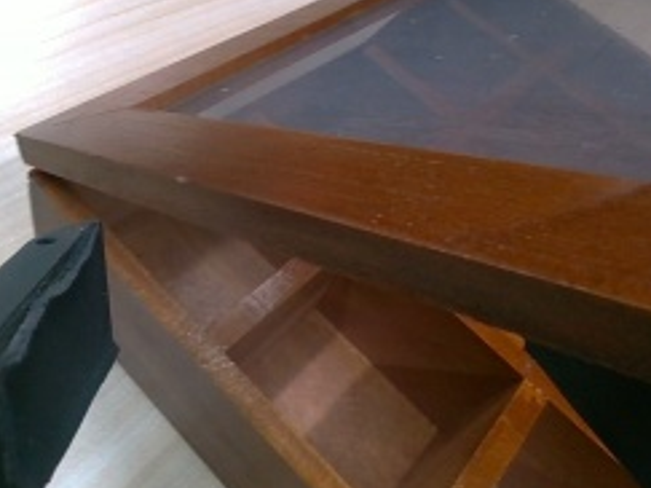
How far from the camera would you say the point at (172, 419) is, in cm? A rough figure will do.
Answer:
17 cm
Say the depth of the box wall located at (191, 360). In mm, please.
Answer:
125 mm
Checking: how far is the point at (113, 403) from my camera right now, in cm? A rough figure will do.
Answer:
17 cm
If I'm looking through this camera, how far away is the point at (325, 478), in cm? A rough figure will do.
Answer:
12 cm
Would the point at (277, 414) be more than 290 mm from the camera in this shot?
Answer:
No
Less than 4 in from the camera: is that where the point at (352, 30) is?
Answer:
No
